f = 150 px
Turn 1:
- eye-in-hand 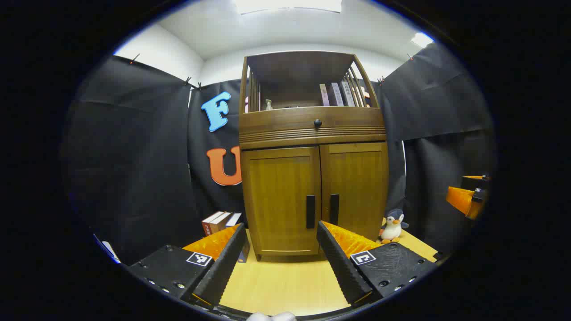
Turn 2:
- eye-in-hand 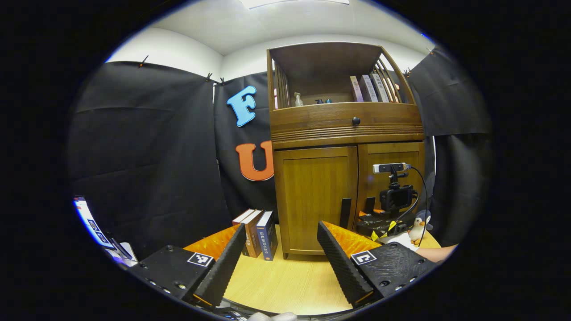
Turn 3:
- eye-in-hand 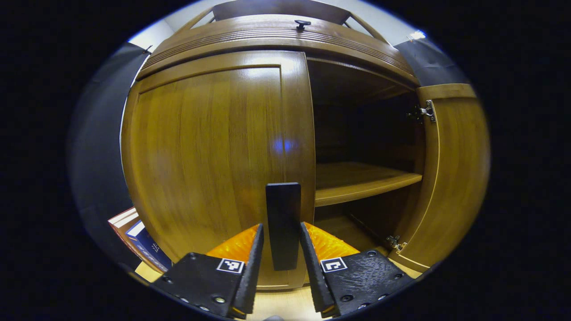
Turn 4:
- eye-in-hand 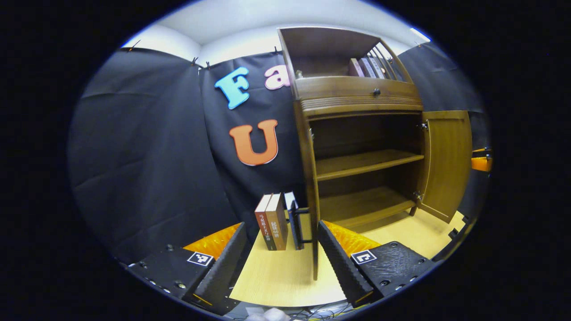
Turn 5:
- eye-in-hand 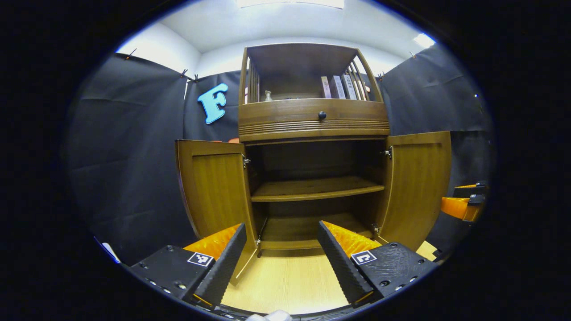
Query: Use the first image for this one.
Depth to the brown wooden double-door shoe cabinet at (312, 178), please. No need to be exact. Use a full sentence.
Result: The brown wooden double-door shoe cabinet at (312, 178) is at a depth of 45 cm.
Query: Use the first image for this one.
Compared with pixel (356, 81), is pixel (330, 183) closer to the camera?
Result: yes
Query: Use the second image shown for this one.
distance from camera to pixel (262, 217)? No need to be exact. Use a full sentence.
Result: The estimated depth of pixel (262, 217) from the camera is 58 cm.
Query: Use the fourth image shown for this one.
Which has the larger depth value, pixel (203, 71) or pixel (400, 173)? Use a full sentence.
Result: Between pixel (203, 71) and pixel (400, 173), the more distant from the lens is pixel (203, 71).
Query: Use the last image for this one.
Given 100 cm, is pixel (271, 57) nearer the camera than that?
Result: yes
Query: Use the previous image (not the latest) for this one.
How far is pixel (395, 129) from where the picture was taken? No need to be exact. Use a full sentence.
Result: Pixel (395, 129) sits 52 cm from the camera.
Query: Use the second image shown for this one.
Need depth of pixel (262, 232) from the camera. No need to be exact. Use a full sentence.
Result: From the lens, pixel (262, 232) is about 52 cm away.
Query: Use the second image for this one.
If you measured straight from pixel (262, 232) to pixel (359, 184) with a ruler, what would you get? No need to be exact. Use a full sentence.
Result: distance from pixel (262, 232) to pixel (359, 184) is roughly 42 cm
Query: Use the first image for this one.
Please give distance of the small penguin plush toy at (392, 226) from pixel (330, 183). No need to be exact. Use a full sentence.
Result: The distance separating the small penguin plush toy at (392, 226) and pixel (330, 183) is roughly 34 cm.
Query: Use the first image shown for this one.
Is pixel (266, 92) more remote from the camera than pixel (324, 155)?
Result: yes
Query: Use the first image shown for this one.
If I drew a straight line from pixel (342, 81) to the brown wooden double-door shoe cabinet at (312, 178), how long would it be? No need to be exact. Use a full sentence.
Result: The distance from pixel (342, 81) to the brown wooden double-door shoe cabinet at (312, 178) is 64 cm.
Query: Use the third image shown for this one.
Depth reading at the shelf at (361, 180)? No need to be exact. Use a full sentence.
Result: The depth of the shelf at (361, 180) is 22 cm.
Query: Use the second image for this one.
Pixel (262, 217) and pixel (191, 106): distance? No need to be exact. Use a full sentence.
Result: Measured in 3D, the distance from pixel (262, 217) to pixel (191, 106) is 89 cm.
